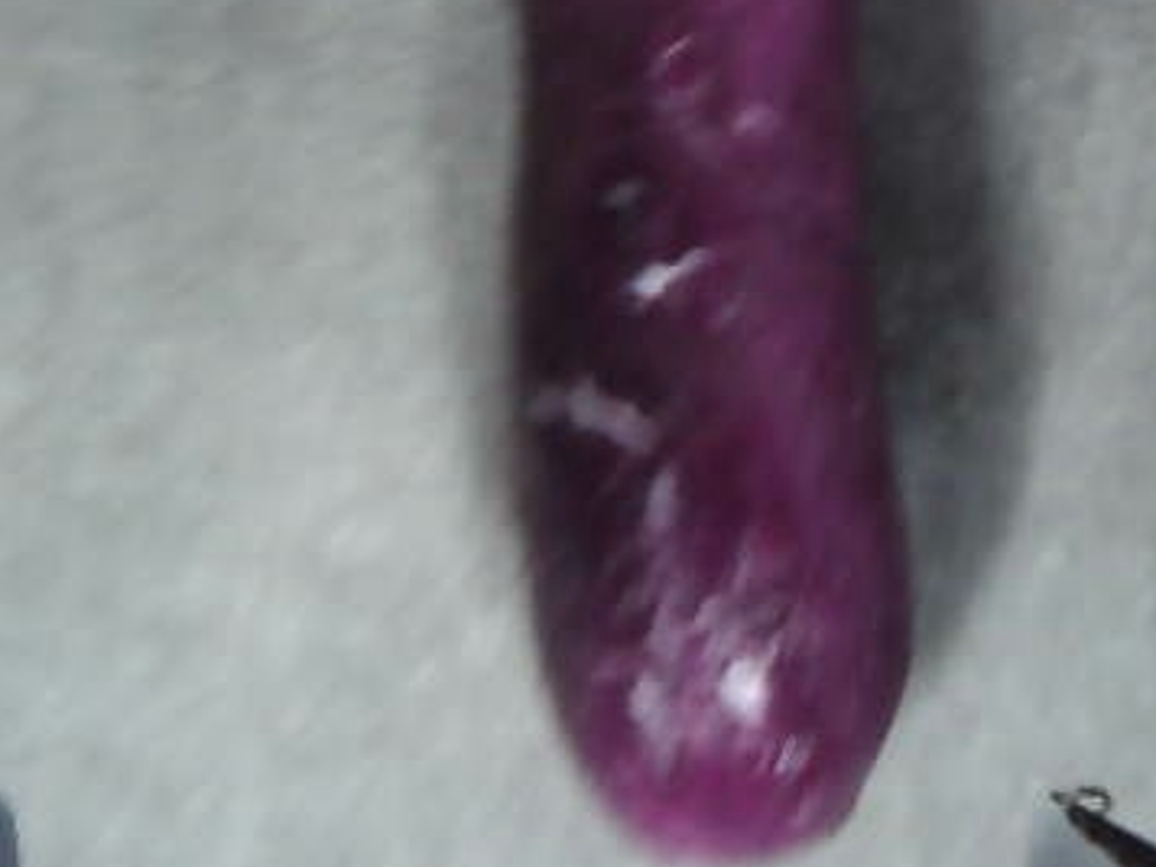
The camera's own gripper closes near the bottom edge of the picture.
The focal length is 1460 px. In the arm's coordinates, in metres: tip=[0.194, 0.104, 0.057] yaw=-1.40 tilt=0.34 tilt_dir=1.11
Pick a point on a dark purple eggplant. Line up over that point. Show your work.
Dark purple eggplant: pixel (712, 511)
Going straight down, the gripper lands at: (584, 771)
Gap right in the image ~ 0.013 m
Gap up in the image ~ 0.028 m
Image right, in the arm's axes = (cos(yaw), sin(yaw)) = (cos(-1.40), sin(-1.40)) = (0.170, -0.985)
Image up, in the arm's axes = (-sin(yaw), cos(yaw)) = (0.985, 0.170)
Move = gap right * image right + gap up * image up = 0.013 * (0.170, -0.985) + 0.028 * (0.985, 0.170) = (0.030, -0.008) m
Goal = tip + move = (0.194, 0.104) + (0.030, -0.008) = (0.224, 0.096) m
Distance to move = sqrt(0.030**2 + (-0.008)**2) = 0.031 m
Lined up already (within 0.02 m)? 0.031 >= 0.02, so no
